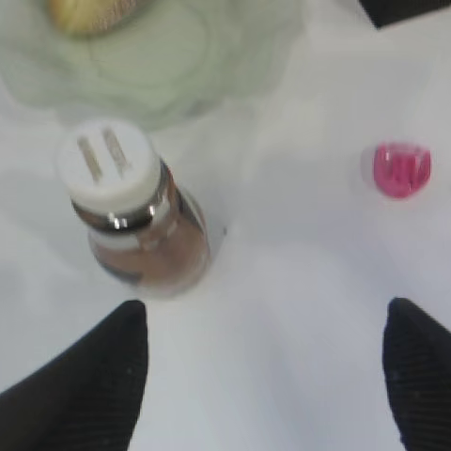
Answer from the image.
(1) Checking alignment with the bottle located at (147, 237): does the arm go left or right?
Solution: Left
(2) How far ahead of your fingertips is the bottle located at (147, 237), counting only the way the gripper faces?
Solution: 7.1 centimeters
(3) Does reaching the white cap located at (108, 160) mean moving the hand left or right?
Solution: Left
